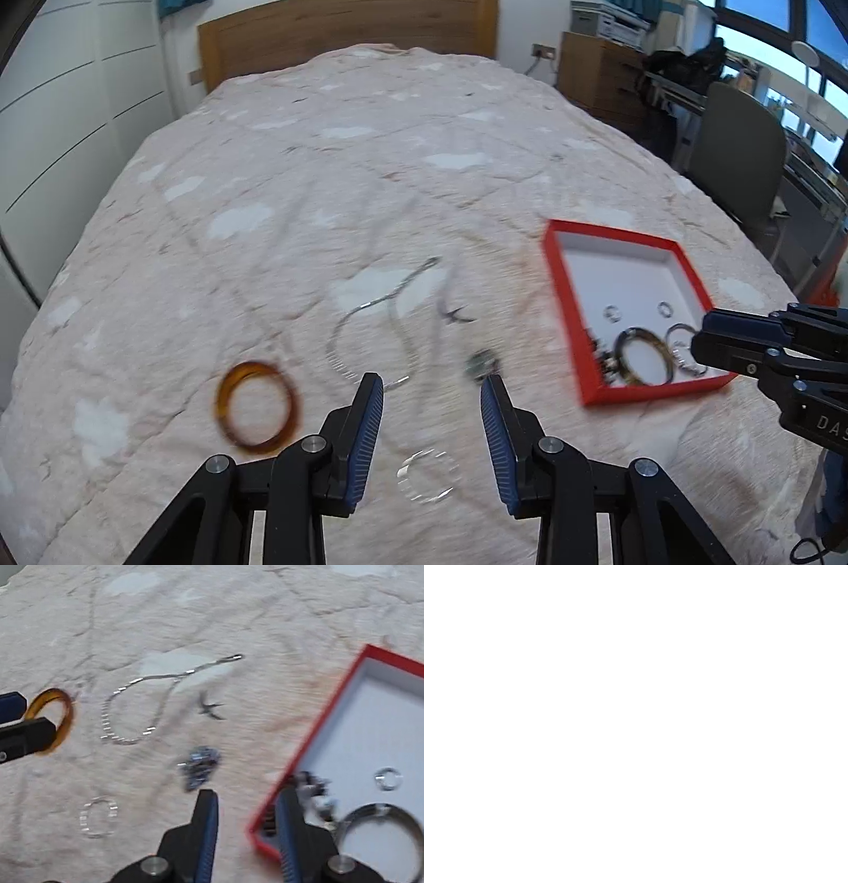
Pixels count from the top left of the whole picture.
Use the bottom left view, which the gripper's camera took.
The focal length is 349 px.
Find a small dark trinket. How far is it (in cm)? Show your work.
Location: (199, 763)
Edge pixels: (185, 780), (216, 750)
Apparent size = sqrt((216 - 185)^2 + (780 - 750)^2) = 43 px
True size ≈ 3.8 cm
Depth = focal length * true size / apparent size = 349 * 3.8 / 43 = 30.8 cm
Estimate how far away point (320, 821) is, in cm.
24.3
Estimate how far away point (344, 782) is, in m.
0.262
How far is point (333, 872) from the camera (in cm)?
7.4
